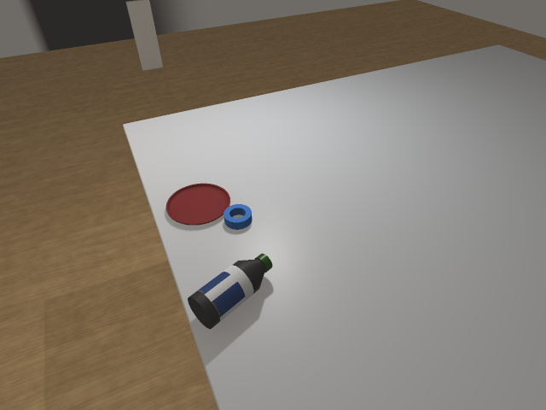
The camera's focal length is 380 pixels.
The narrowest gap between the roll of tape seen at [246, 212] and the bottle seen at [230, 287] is 4 in.
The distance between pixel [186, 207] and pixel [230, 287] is 11 in.
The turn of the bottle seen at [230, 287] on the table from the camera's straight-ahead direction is 45 deg.
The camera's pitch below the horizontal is 40 deg.
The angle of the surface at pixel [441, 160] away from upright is 90 deg.
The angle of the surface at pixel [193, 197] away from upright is 90 deg.
